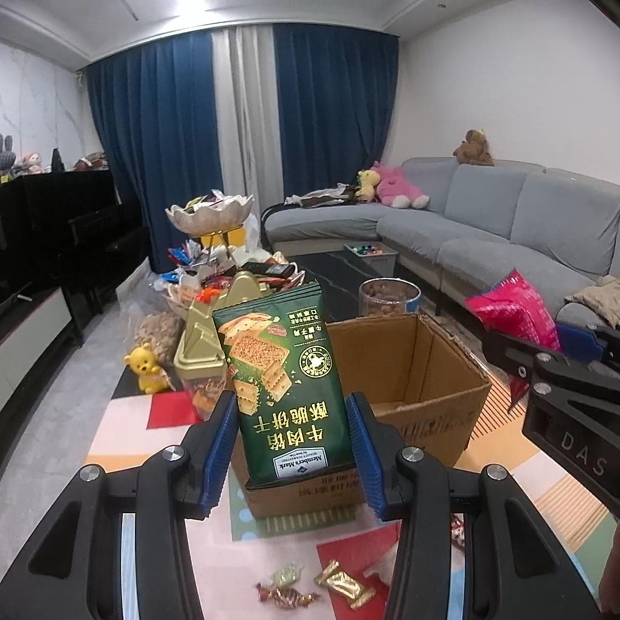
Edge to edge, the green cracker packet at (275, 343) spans 4 cm.
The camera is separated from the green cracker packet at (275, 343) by 12 cm.
